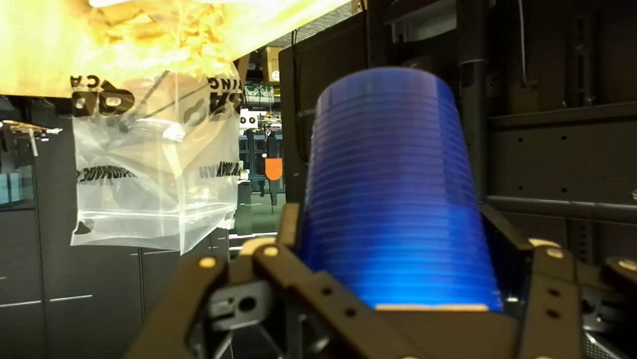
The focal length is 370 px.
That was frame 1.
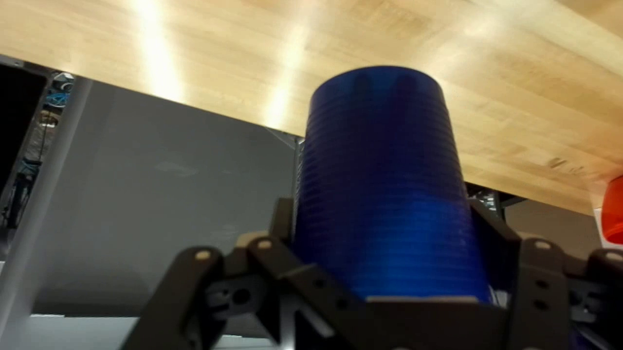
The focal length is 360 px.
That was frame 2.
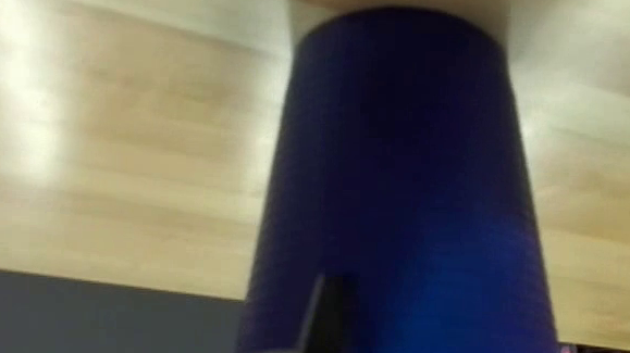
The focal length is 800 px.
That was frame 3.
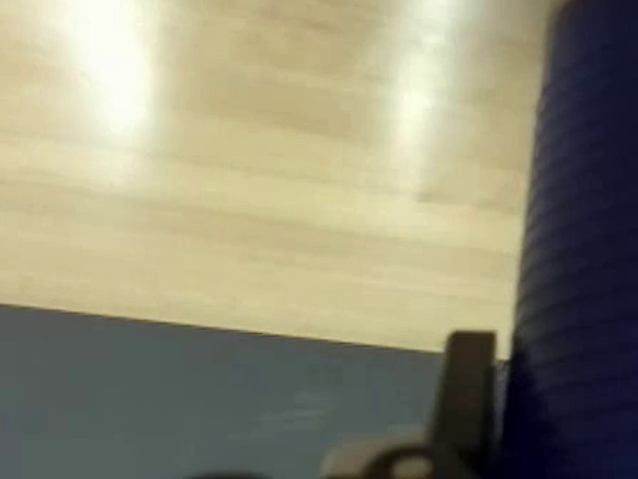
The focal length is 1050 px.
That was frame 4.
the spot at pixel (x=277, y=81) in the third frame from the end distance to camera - 35.9 centimetres.
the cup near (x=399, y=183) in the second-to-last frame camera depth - 16.7 centimetres.
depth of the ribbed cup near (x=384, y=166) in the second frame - 12.9 centimetres.
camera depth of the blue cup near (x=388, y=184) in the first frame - 12.9 centimetres.
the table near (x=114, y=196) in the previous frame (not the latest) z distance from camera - 33.1 centimetres.
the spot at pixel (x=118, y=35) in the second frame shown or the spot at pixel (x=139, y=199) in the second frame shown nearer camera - The spot at pixel (x=118, y=35) in the second frame shown.
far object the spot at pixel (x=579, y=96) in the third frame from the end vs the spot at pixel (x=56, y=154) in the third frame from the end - The spot at pixel (x=56, y=154) in the third frame from the end.
